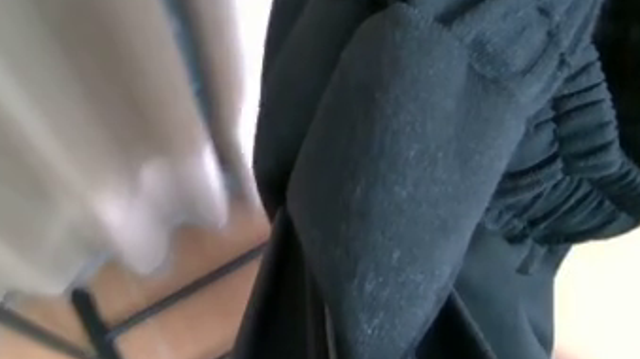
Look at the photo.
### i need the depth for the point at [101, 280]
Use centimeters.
130.4

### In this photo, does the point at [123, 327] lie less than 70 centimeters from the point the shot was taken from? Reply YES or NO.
NO

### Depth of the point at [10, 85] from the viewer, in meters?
0.692

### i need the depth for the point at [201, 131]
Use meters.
1.025

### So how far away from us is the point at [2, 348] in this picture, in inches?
49.6

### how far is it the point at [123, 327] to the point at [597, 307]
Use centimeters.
98.7

